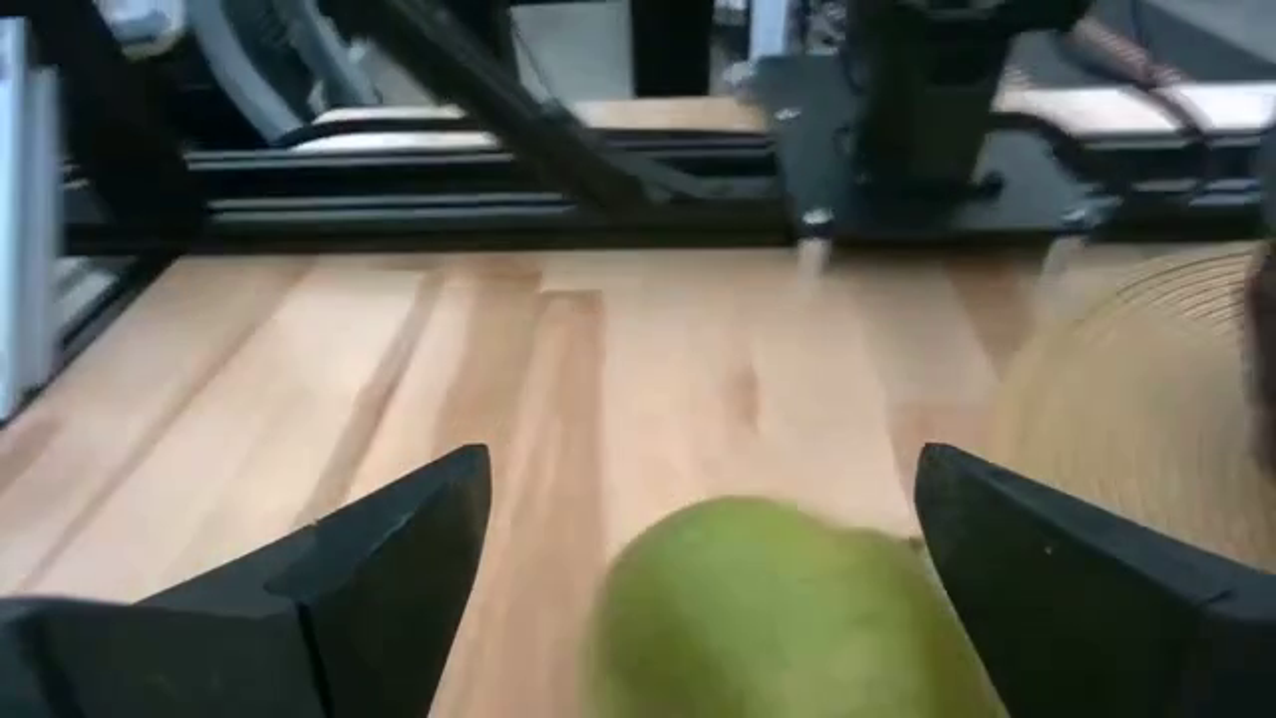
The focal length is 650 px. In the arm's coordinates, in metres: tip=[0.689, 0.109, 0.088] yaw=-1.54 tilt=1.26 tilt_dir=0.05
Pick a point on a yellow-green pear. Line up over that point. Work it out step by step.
Yellow-green pear: at (768, 611)
Going straight down, the gripper lands at: (706, 513)
Gap right in the image ≈ 0.008 m
Gap up in the image ≈ -0.020 m
Image right, in the arm's axes = (cos(yaw), sin(yaw)) = (cos(-1.54), sin(-1.54)) = (0.031, -1.000)
Image up, in the arm's axes = (-sin(yaw), cos(yaw)) = (1.000, 0.031)
Move = gap right × image right + gap up × image up = 0.008 × (0.031, -1.000) + (-0.020) × (1.000, 0.031) = (-0.020, -0.009) m
Target = tip + move = (0.689, 0.109) + (-0.020, -0.009) = (0.669, 0.100) m
Length of the move = √((-0.020)² + (-0.009)²) = 0.022 m
Lined up before moving (within 0.02 m)? 0.022 ≥ 0.02, so no
